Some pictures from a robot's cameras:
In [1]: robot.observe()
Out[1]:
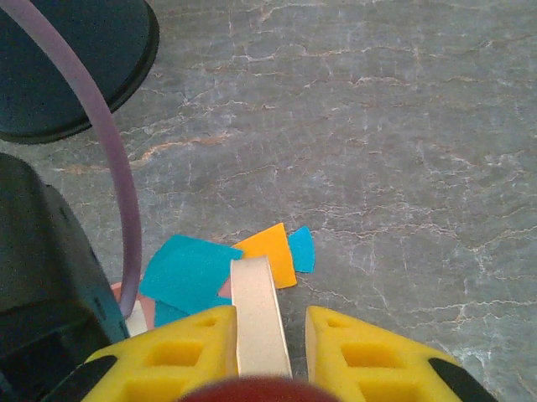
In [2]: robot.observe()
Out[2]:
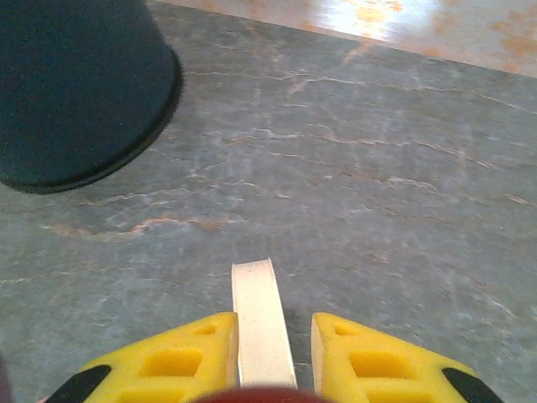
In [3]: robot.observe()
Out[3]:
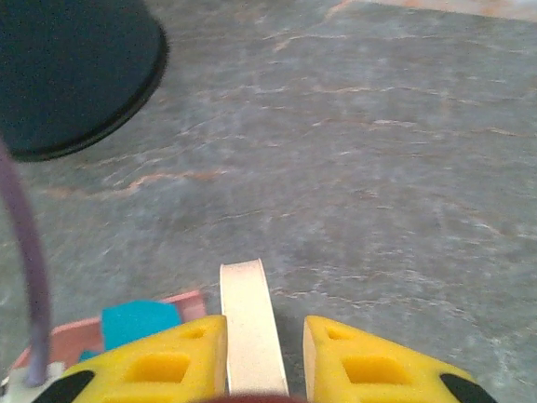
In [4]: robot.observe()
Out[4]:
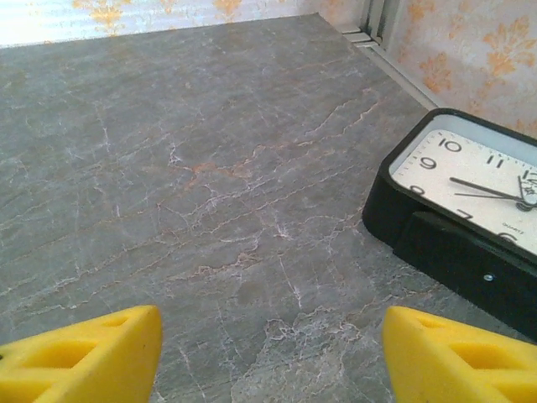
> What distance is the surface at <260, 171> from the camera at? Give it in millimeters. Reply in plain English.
Somewhere near 235 millimetres.
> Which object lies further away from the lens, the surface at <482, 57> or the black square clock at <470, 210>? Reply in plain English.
My answer is the surface at <482, 57>.
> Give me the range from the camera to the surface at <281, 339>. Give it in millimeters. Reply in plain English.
Close to 157 millimetres.
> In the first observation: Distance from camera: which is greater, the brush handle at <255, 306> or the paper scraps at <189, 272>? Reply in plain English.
That would be the paper scraps.
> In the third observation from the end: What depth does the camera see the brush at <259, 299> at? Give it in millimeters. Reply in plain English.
Around 163 millimetres.
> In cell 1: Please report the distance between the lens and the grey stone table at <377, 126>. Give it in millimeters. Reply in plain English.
It's 295 millimetres away.
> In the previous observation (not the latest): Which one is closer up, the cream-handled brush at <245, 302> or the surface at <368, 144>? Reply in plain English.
I'd say the cream-handled brush at <245, 302>.
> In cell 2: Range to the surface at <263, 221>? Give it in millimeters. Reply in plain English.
I'd say 288 millimetres.
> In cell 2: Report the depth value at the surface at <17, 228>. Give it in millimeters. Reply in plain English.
Depth: 325 millimetres.
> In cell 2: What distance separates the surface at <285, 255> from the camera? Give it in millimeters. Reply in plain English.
271 millimetres from the camera.
